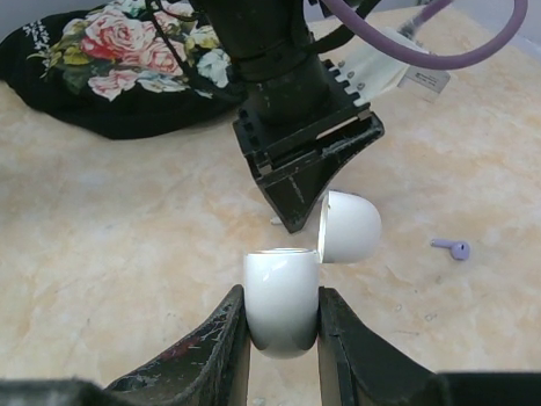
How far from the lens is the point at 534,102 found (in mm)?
555

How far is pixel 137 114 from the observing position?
0.484m

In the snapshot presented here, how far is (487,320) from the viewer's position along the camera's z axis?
0.335m

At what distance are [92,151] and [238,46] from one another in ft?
0.855

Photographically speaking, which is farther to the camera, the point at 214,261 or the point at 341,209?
the point at 214,261

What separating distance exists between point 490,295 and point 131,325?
0.282 meters

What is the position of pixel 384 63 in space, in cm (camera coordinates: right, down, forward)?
(7.9, -9.6, 31.4)

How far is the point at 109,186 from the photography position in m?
0.447

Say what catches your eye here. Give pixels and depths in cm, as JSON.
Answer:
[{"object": "black floral pouch", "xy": [104, 69], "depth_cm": 52.2}, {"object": "white charging case", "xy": [280, 295], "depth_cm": 11.4}, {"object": "lilac earbud", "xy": [452, 249], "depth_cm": 37.9}]

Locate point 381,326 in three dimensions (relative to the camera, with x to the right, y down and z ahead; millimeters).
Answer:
(84, 93, 333)

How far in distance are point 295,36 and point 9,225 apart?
0.301 m

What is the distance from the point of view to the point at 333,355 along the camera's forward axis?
0.298 ft

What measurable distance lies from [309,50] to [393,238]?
184mm

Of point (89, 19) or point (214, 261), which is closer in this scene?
point (214, 261)

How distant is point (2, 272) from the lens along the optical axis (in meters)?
0.374

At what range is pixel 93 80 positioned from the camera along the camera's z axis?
0.496 m

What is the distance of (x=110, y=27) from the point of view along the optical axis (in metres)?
0.565

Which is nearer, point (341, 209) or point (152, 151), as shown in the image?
point (341, 209)
